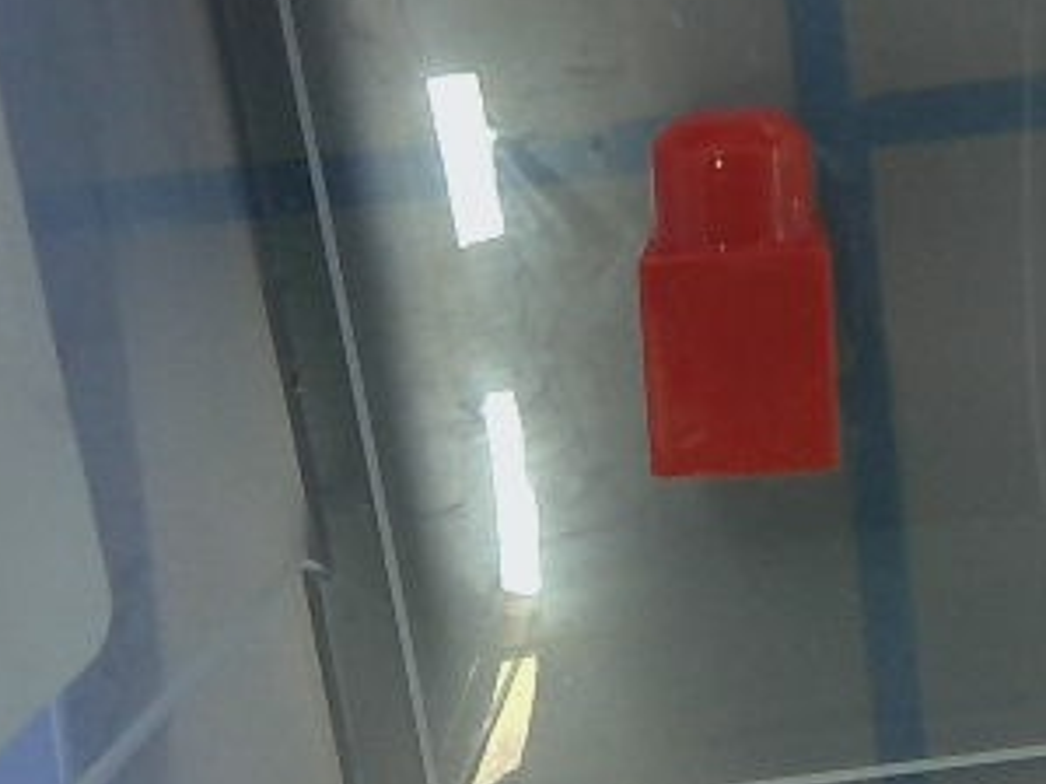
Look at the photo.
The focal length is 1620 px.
The span of the red block at (739, 295) from edge to edge is 3.0 centimetres.
Measured end to end, the red block at (739, 295) is approximately 5.9 centimetres.
Along the camera's viewing axis, the red block at (739, 295) is 25.9 centimetres out.
